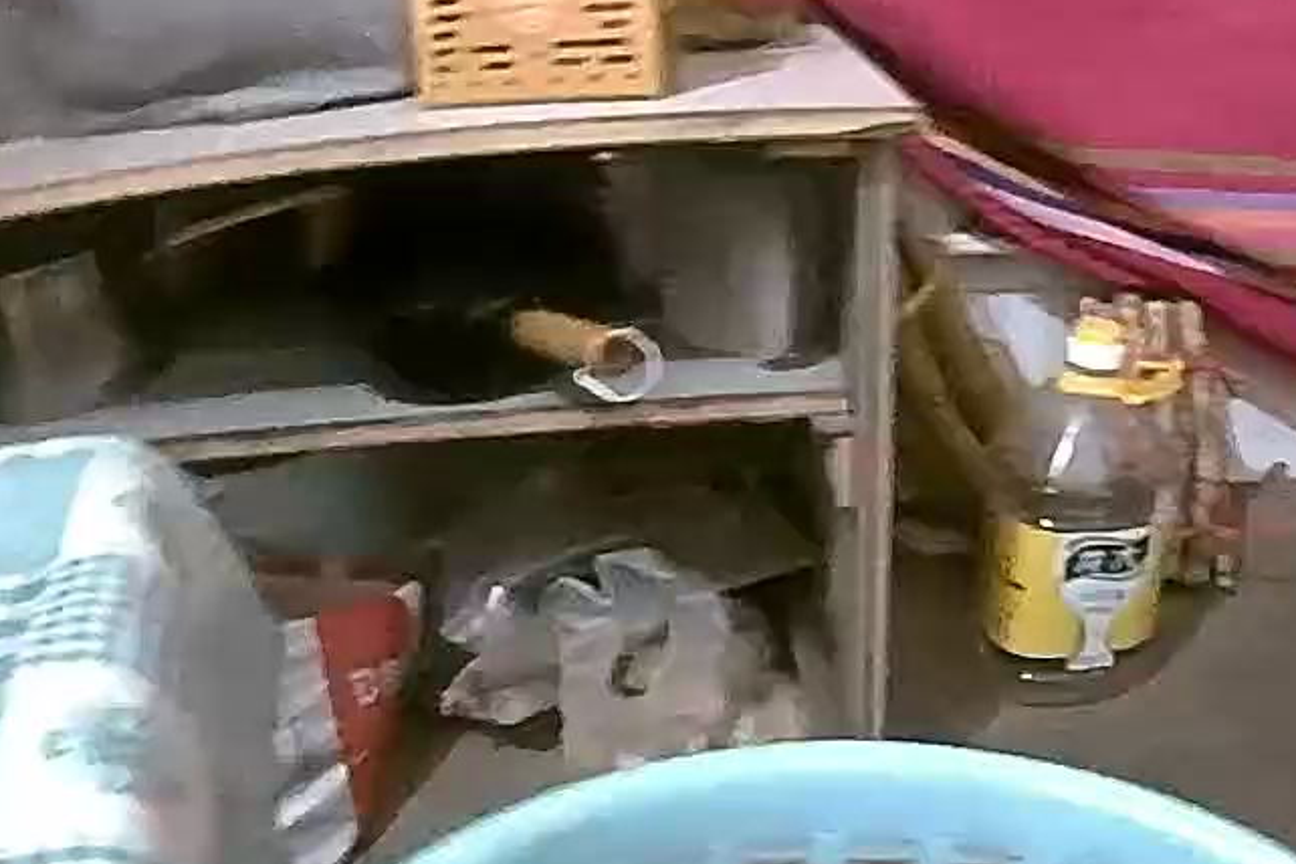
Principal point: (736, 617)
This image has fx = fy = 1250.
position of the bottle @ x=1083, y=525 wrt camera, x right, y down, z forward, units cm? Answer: (28.1, -5.2, 100.8)
